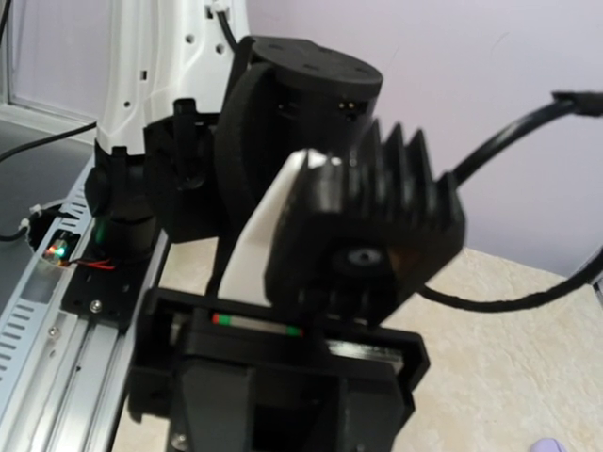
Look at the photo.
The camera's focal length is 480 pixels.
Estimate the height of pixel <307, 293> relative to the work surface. 12.6 inches
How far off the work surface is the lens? 15.8 inches
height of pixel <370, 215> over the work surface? 13.9 inches
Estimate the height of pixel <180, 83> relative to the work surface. 10.8 inches
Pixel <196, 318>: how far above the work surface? 11.1 inches
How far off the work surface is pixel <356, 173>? 14.0 inches
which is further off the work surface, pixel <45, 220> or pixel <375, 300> pixel <375, 300>
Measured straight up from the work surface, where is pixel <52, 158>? 0.0 inches
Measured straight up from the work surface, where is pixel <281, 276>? 12.8 inches
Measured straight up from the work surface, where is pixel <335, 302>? 12.7 inches
